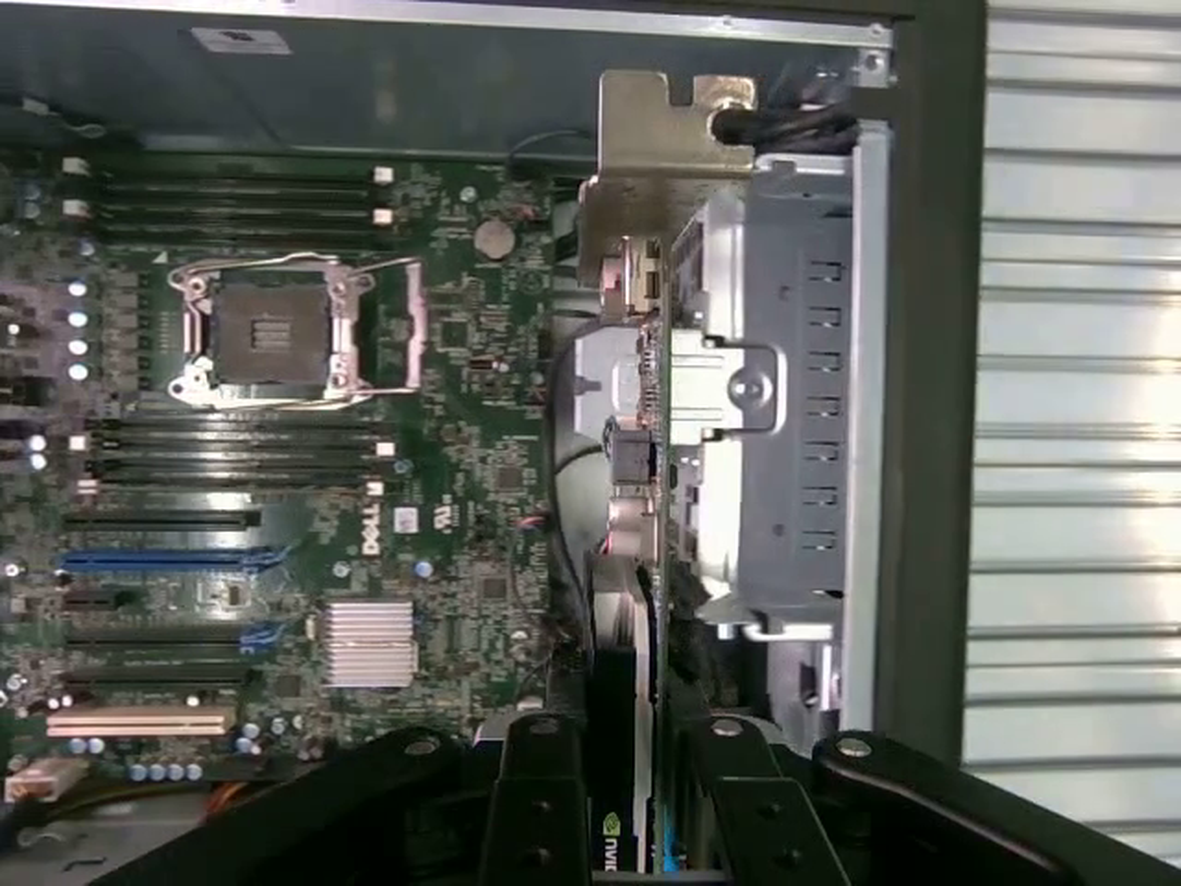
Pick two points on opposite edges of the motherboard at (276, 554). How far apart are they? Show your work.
True size ≈ 31.2 cm
Opposite edges: (276, 159), (276, 774)
Size in the image = 774 - 159 = 615 px
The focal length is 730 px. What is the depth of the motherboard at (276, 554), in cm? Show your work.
Distance = focal length * true size / size in the image = 730 * 31.2 / 615 = 37.0 cm
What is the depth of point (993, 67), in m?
0.376
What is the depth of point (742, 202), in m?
0.290
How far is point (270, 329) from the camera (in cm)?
36.8
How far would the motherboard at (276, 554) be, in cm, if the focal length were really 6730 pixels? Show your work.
Distance = focal length * true size / size in the image = 6730 * 31.2 / 615 = 341.4 cm
